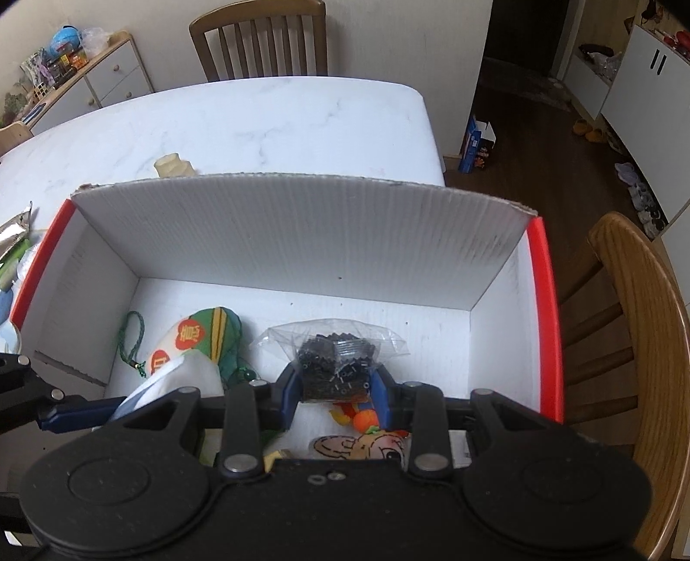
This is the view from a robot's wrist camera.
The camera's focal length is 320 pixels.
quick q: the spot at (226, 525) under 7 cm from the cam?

yes

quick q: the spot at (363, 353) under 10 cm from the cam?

no

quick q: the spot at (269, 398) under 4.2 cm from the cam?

no

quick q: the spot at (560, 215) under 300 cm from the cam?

yes

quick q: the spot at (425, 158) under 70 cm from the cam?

yes

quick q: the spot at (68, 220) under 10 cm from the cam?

no

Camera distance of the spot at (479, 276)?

Roughly 18.0 cm from the viewpoint.

